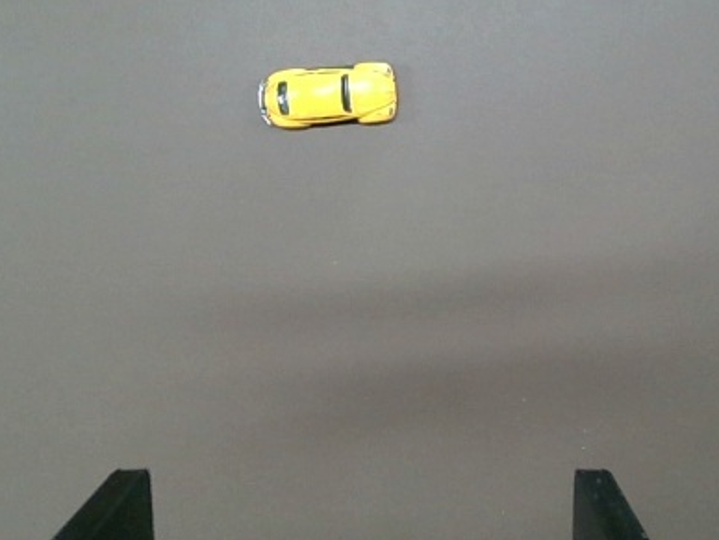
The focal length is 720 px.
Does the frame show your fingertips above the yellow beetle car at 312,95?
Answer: No.
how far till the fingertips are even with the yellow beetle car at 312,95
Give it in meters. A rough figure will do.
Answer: 0.40 meters from the fingertips.
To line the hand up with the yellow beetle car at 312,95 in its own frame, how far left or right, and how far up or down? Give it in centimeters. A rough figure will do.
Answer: Go 7 centimeters to the left and 12 centimeters up.
